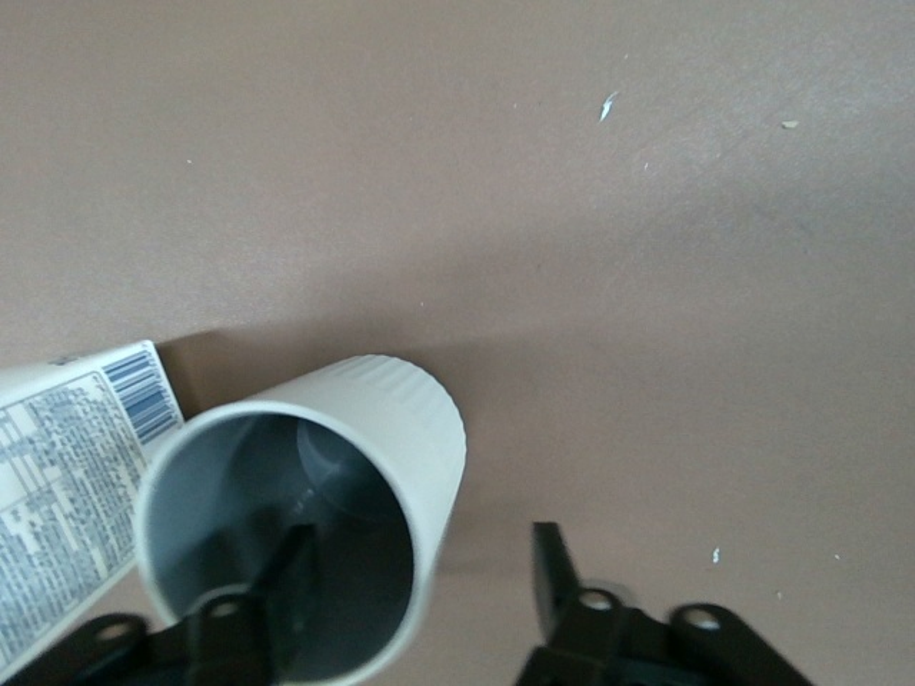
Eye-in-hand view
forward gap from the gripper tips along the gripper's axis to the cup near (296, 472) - 59 mm
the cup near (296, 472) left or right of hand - left
